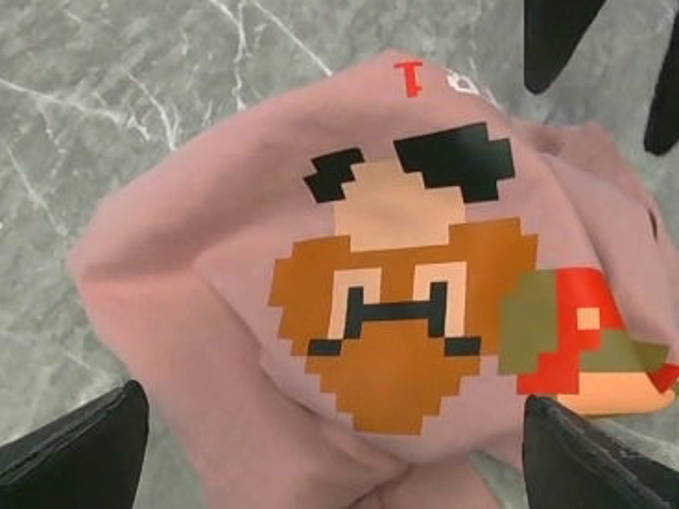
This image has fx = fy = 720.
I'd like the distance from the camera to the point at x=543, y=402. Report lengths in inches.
about 5.4 inches
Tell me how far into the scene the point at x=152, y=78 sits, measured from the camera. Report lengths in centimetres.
about 44.5 centimetres
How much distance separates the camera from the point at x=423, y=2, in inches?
about 19.3 inches
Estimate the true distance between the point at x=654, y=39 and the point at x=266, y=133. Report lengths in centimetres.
about 32.8 centimetres
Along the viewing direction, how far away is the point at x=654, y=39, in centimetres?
about 48.5 centimetres
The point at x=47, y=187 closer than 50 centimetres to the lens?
yes
